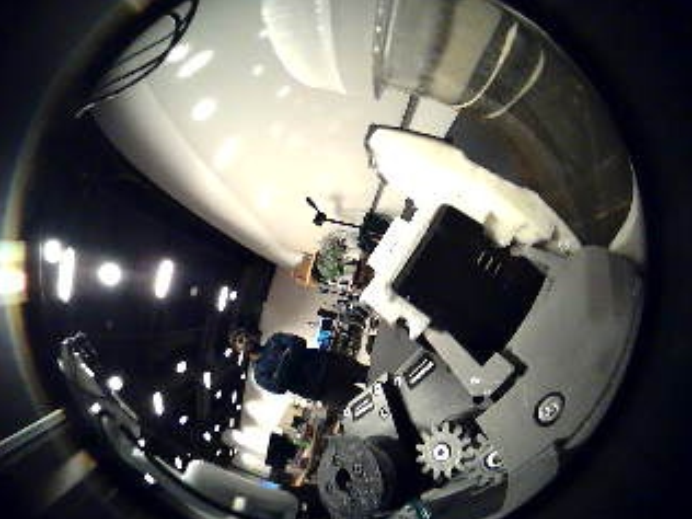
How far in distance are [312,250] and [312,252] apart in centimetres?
17.9

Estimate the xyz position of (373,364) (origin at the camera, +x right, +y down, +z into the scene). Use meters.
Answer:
(0.105, 0.406, 0.581)

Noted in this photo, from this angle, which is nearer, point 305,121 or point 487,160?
point 487,160

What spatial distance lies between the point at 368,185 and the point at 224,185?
54.60 inches

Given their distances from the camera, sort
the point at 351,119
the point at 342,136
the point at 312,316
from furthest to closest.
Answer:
1. the point at 312,316
2. the point at 342,136
3. the point at 351,119

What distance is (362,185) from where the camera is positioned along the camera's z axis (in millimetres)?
909

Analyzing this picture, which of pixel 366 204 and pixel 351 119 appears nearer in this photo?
pixel 351 119

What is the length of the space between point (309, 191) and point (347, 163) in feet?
1.426

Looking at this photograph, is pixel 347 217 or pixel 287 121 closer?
pixel 287 121

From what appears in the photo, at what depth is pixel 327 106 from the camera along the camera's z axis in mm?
477

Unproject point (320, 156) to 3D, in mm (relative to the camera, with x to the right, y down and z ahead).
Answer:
(-127, -520, 762)

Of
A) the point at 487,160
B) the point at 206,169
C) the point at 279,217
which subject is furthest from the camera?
the point at 279,217

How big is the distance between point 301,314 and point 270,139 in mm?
7082

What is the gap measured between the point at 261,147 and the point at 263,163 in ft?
0.484

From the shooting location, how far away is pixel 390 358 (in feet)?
1.516

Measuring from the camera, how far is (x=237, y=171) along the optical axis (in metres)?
1.043

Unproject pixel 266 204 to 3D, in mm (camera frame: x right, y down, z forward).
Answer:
(-796, -544, 1531)

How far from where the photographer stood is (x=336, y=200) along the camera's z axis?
3.762ft

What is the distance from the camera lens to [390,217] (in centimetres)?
116.0

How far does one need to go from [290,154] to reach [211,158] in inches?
29.11

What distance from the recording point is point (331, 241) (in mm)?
1664

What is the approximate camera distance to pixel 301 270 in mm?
2859

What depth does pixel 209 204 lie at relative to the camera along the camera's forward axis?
1.977 metres
